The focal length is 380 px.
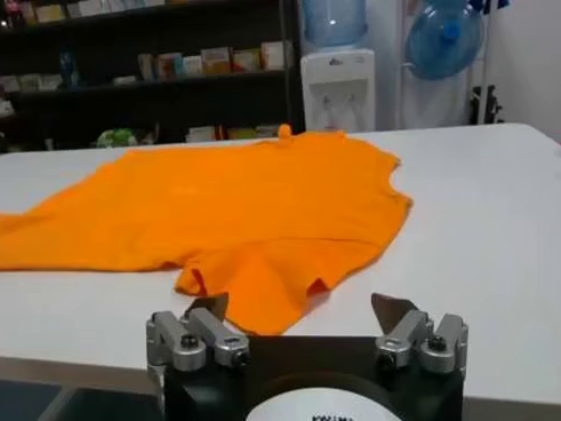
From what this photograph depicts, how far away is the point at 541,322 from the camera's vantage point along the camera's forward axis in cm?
26.6

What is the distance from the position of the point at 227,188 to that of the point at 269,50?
1.25 meters

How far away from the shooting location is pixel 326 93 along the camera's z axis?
1.55 meters

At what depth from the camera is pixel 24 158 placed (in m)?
0.89

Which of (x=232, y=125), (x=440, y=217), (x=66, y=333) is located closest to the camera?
(x=66, y=333)

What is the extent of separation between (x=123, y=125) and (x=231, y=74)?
83.2 cm

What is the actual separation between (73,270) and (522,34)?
1.95 m

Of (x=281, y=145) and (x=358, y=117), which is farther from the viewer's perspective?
(x=358, y=117)

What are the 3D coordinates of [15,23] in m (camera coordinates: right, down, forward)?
(-1.285, -0.904, 1.836)

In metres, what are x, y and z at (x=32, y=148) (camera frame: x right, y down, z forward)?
(-1.480, -0.371, 2.255)

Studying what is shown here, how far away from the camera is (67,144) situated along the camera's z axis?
2.17 meters

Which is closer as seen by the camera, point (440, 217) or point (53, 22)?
point (440, 217)

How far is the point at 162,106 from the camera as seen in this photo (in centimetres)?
206.8

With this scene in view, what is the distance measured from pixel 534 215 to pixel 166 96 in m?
1.97

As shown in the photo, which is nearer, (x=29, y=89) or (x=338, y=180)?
(x=338, y=180)

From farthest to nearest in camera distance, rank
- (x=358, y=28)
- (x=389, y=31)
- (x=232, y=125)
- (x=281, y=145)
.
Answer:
1. (x=232, y=125)
2. (x=389, y=31)
3. (x=358, y=28)
4. (x=281, y=145)

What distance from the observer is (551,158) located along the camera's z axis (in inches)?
20.66

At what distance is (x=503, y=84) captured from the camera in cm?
172.5

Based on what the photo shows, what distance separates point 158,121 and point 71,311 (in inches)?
76.07

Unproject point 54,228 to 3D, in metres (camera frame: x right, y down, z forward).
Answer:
(-0.298, 0.023, 0.498)

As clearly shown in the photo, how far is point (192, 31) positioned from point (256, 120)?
535mm

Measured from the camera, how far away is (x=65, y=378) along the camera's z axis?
11.40 inches

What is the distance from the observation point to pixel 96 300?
35.0cm
